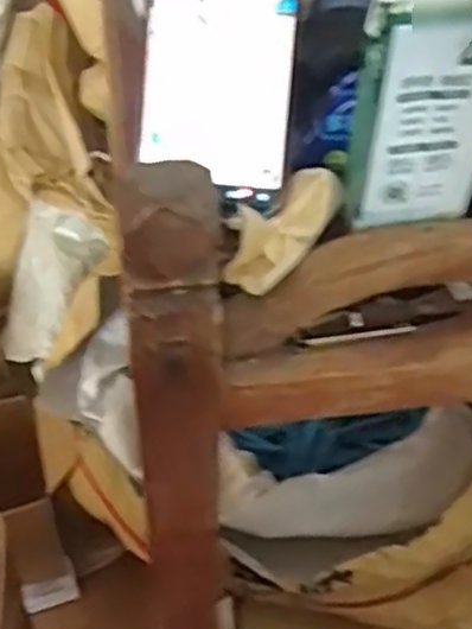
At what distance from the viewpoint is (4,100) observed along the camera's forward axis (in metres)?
1.026

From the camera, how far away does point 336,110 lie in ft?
1.383

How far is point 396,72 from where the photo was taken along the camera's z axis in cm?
33.6

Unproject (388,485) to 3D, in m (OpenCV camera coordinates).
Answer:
(0.117, 0.130, 0.624)

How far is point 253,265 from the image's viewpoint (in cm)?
39.7

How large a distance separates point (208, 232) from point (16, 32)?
791 mm

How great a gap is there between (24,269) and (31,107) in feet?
0.845

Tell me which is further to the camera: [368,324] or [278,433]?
[278,433]

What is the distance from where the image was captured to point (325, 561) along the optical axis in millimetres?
599

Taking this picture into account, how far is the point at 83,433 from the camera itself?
2.875 feet

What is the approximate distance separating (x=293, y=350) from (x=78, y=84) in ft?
2.184

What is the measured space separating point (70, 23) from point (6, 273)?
14.14 inches

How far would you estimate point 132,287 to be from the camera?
35.7 cm

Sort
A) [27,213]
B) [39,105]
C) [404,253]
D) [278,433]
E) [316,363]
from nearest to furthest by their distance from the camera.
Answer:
[404,253], [316,363], [278,433], [39,105], [27,213]

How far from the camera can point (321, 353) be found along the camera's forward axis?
0.433 m

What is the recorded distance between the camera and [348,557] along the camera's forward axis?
0.595m

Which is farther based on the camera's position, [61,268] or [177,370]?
[61,268]

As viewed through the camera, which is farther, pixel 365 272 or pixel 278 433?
pixel 278 433

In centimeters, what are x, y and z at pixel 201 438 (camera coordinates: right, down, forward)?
(-1.9, 6.6, 44.2)

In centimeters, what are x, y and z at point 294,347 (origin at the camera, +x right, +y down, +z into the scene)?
(3.1, 1.7, 42.8)

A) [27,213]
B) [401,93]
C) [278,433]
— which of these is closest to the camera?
[401,93]

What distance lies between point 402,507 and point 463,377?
21.6 centimetres

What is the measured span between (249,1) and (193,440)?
0.229 m
